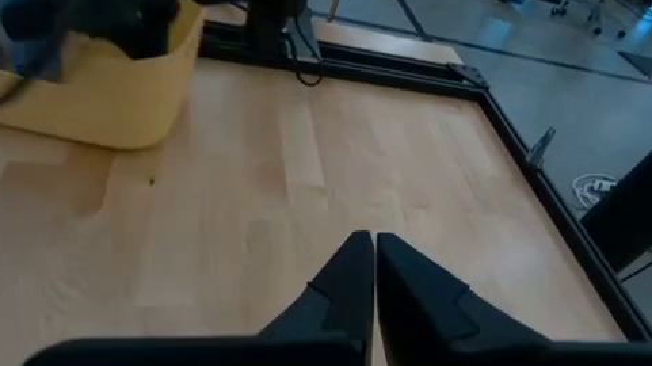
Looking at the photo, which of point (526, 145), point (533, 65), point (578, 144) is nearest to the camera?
point (526, 145)

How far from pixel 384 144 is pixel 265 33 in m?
0.220

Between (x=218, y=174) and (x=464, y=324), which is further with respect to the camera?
(x=218, y=174)

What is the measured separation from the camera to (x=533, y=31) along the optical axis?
3.553 m

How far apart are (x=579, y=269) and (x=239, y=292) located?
38.5 cm

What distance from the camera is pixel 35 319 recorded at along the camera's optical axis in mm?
311

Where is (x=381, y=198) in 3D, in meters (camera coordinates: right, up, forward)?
(0.062, -0.017, 0.494)

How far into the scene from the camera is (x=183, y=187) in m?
0.429

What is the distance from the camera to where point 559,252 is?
1.674ft

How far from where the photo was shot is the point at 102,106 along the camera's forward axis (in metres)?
0.396

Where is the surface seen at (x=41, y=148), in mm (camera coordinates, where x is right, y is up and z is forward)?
(-268, 33, 415)

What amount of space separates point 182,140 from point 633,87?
3.798 m

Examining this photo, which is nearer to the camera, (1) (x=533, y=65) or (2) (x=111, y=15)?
(2) (x=111, y=15)

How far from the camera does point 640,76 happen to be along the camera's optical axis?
3471 mm

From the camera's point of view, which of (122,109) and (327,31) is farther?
(327,31)

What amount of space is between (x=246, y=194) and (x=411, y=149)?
9.37 inches

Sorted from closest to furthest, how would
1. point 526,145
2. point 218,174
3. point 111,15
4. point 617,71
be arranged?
point 111,15
point 218,174
point 526,145
point 617,71

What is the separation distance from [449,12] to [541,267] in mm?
3262

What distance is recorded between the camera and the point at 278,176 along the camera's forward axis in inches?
18.66

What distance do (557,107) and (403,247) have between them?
297.6cm

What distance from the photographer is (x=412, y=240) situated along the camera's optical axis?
1.515 ft

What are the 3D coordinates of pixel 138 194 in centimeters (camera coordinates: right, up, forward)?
(-17.3, -1.0, 40.8)

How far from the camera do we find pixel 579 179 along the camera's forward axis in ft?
7.067
